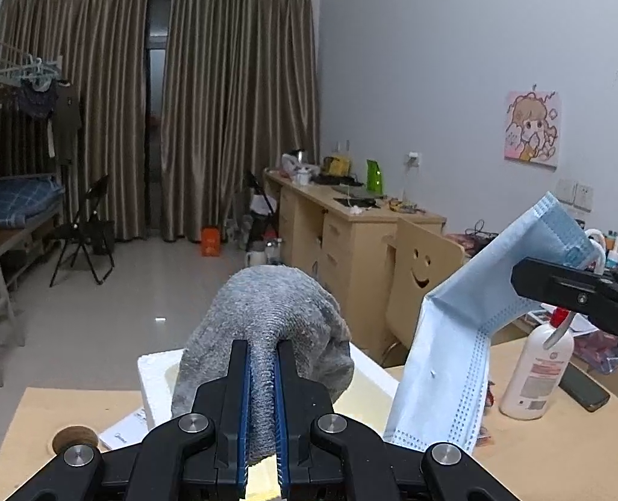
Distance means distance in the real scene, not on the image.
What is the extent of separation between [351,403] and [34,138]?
3.673 m

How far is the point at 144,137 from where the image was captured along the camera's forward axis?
3060 millimetres

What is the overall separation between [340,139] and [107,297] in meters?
2.198

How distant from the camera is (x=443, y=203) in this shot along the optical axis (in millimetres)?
1850

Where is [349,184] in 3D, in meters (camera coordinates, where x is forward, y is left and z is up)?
(2.640, -0.298, 0.469)

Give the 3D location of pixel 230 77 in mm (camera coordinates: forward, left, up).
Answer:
(3120, 683, 1606)

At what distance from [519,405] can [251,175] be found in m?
2.693

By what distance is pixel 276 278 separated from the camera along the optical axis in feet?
0.457

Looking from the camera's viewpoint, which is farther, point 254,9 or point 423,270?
point 254,9

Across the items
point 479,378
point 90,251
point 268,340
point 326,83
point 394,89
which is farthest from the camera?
point 326,83

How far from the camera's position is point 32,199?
7.576 feet

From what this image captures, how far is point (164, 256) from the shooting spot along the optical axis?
9.732ft

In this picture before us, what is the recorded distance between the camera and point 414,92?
79.02 inches

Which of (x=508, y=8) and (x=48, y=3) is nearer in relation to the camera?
(x=508, y=8)

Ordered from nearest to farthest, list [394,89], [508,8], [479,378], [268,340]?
[268,340]
[479,378]
[508,8]
[394,89]

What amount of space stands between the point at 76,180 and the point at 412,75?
292.8 cm

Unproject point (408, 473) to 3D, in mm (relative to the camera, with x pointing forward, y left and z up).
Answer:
(68, -23, -48)

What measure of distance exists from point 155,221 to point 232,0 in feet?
7.637

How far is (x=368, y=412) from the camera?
0.872ft

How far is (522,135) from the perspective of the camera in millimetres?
1299

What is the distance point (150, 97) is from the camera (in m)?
3.094

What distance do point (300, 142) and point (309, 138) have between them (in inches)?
4.01
